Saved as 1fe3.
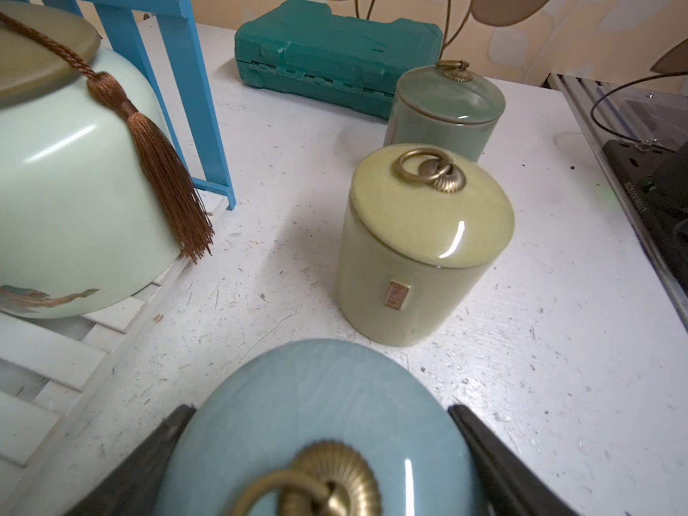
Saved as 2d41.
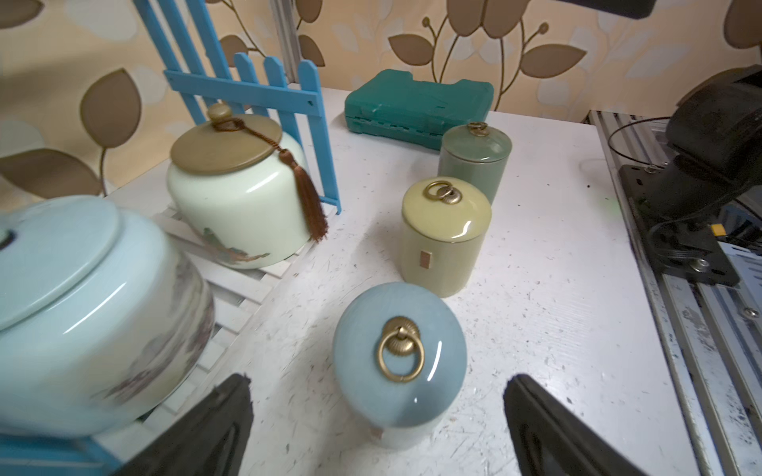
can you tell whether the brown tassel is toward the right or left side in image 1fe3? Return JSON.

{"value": "left"}

